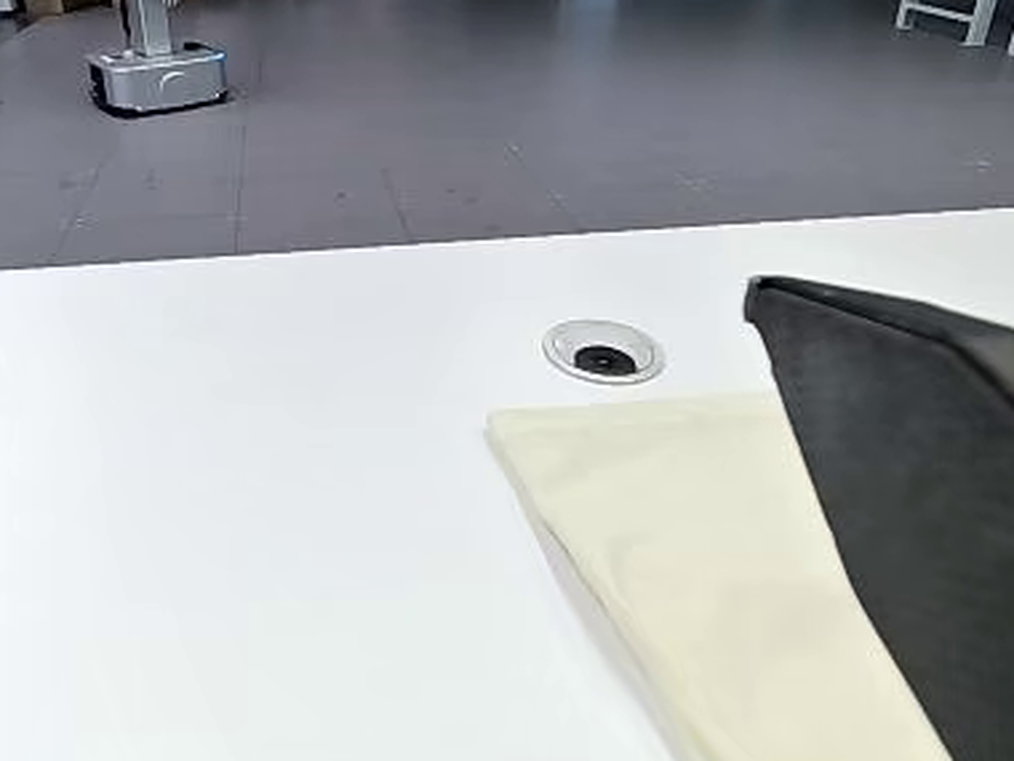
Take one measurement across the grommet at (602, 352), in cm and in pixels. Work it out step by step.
Physical size: about 6.1 cm
Endpoints: (545, 352), (660, 352)
Size in the image = 660 - 545 = 115 px
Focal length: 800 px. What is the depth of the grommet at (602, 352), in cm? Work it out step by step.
Distance = focal length * physical size / size in the image = 800 * 6.1 / 115 = 42.4 cm
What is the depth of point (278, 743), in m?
0.242
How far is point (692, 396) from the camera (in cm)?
39.4
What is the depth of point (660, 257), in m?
0.529
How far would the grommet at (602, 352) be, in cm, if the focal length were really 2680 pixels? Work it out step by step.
Distance = focal length * physical size / size in the image = 2680 * 6.1 / 115 = 142.2 cm
